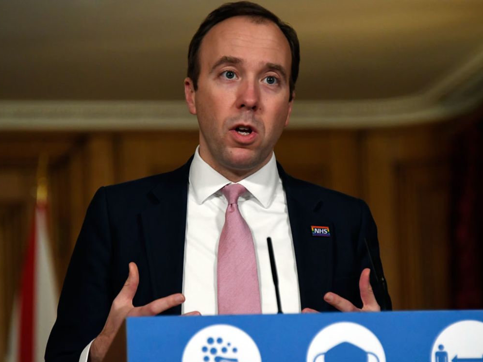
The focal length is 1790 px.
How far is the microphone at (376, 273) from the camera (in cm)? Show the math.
Edges: (366, 238), (381, 309)
Physical size parallel to the image plane ≈ 9.5 cm
Size in pixels = √((381 - 366)² + (309 - 238)²) = 73 px
Distance from the camera = focal length · physical size / size in pixels = 1790 · 9.5 / 73 = 232.9 cm
